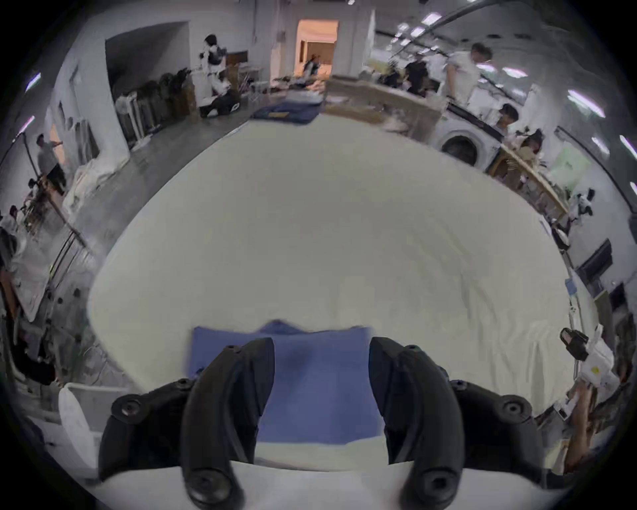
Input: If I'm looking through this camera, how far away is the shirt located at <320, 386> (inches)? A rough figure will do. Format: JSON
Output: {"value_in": 7}
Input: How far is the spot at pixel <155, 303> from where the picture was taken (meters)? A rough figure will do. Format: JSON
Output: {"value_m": 0.23}
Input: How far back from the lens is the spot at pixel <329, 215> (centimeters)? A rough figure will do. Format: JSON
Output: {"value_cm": 36}
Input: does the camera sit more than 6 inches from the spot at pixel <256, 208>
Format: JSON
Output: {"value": true}
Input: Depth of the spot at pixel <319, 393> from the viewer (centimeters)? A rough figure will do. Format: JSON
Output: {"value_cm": 18}
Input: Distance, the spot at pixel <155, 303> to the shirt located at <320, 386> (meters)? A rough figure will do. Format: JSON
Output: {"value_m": 0.28}
